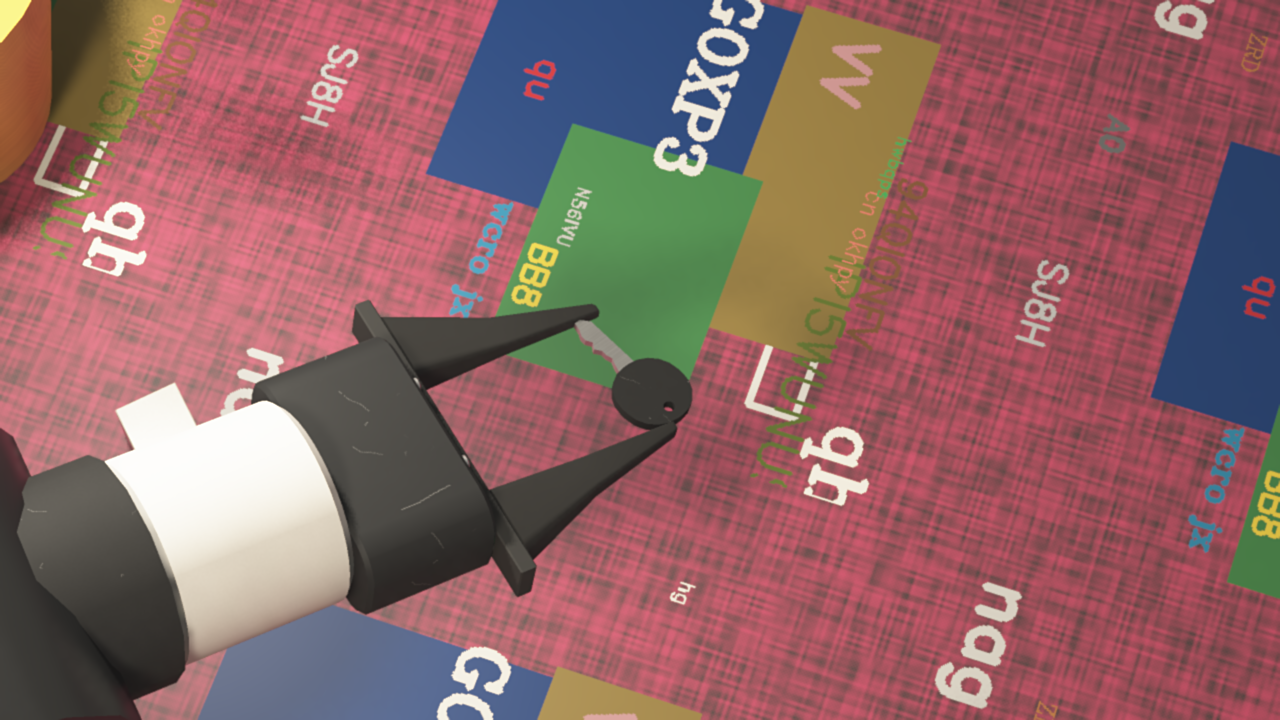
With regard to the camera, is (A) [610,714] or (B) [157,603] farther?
(A) [610,714]

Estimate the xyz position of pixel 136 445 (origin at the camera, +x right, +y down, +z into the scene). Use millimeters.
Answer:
(-197, 33, 1344)

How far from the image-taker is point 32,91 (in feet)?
4.520

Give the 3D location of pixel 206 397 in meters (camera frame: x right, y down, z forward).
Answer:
(-0.174, 0.015, 1.380)

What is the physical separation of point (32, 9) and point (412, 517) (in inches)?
12.57

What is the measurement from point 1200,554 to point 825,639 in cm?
15.1

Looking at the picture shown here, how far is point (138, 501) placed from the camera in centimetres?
108.1

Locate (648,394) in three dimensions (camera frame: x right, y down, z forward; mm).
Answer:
(3, 12, 1172)

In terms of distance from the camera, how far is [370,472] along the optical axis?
1.117 metres

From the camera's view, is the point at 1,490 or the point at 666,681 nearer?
the point at 1,490

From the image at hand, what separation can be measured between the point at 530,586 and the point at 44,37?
0.368m

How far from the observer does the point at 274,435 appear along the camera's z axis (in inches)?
43.40

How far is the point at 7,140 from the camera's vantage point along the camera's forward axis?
1.388m

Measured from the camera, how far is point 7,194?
141.9 cm

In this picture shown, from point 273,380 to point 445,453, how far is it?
2.47 inches

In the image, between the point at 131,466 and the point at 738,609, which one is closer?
the point at 131,466

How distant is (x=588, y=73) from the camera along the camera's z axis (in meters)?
1.437

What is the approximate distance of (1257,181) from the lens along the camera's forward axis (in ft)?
4.634

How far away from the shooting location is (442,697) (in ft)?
4.357

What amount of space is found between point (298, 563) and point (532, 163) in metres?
0.362

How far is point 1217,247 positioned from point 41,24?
480 millimetres
